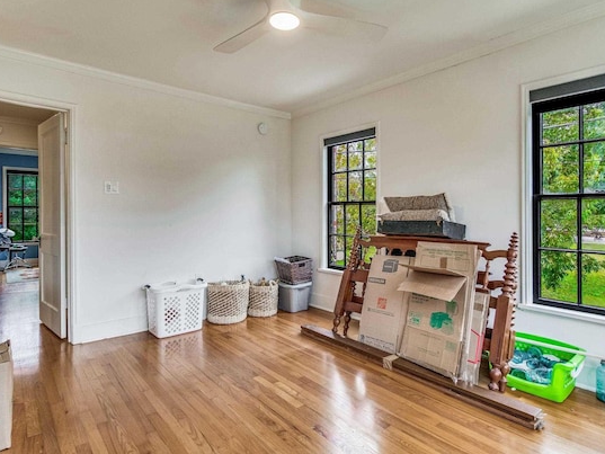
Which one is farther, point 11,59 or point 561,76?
point 11,59

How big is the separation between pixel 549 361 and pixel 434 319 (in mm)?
793

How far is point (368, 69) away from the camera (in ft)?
11.5

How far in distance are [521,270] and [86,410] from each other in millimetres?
3113

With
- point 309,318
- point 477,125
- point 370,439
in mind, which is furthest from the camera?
point 309,318

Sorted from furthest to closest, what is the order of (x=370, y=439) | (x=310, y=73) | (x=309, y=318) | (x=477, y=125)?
1. (x=309, y=318)
2. (x=310, y=73)
3. (x=477, y=125)
4. (x=370, y=439)

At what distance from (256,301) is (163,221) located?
136 cm

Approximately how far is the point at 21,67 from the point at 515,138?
13.3 ft

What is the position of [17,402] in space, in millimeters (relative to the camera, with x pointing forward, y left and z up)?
(2372, 1786, -1102)

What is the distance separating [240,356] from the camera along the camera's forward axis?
10.3ft

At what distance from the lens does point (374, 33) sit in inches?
90.5

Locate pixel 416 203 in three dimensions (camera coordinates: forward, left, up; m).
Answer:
(3.24, -0.99, 0.21)

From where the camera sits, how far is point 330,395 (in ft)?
7.95

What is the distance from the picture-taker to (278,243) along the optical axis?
4.96 metres

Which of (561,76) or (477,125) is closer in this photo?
(561,76)

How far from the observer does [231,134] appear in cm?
450

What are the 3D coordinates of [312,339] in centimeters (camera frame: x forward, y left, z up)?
(352, -10, -106)

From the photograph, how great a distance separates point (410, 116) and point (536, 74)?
3.62 feet

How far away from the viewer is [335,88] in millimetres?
4064

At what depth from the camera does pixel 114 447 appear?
1922 mm

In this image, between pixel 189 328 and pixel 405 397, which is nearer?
pixel 405 397

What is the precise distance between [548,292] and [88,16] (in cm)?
382

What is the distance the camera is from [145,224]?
12.7ft
